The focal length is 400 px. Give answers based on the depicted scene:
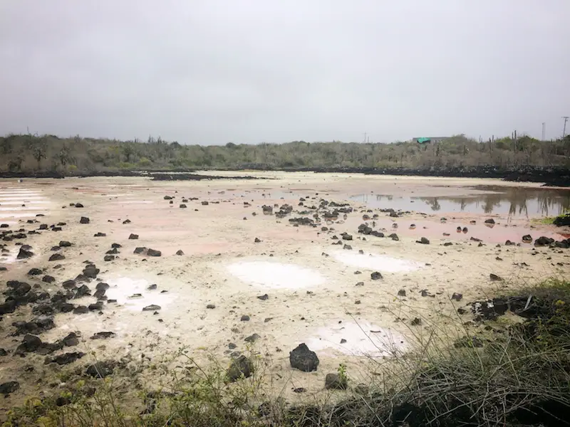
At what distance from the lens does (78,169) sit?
177 ft

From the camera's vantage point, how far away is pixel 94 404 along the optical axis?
383 centimetres

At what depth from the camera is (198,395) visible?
10.4 feet

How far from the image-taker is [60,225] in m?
13.5

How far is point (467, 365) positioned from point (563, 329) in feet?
4.25

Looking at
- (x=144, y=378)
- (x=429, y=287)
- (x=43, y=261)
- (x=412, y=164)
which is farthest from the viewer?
(x=412, y=164)

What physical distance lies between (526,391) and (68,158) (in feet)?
205

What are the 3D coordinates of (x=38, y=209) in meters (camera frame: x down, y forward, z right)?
(-0.18, 18.23, -11.36)

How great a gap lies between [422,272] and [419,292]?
136cm

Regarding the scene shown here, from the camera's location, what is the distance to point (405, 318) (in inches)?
237

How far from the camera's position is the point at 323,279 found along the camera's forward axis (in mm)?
8023

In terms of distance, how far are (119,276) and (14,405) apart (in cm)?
416

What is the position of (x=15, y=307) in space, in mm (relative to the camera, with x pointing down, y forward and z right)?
(1487, 6242, -4249)

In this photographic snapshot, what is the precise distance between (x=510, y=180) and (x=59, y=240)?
4108 centimetres

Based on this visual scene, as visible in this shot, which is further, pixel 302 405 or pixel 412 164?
pixel 412 164

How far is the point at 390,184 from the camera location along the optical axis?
37281mm

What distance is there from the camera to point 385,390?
144 inches

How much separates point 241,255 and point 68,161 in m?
54.6

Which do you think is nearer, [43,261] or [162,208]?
[43,261]

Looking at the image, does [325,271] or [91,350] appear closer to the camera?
[91,350]

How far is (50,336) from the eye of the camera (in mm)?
5355

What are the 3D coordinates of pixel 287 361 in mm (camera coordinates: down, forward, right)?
(1805, 4812, 30)

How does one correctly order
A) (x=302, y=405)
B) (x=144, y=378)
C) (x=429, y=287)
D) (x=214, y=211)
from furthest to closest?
(x=214, y=211) > (x=429, y=287) > (x=144, y=378) > (x=302, y=405)
